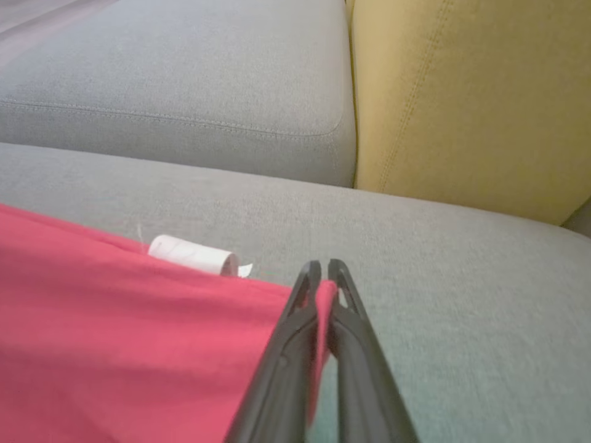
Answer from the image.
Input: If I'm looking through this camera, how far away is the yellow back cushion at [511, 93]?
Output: 28.7 centimetres.
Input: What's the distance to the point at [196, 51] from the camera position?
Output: 49.7 centimetres.
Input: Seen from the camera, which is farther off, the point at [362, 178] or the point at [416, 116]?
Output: The point at [362, 178].
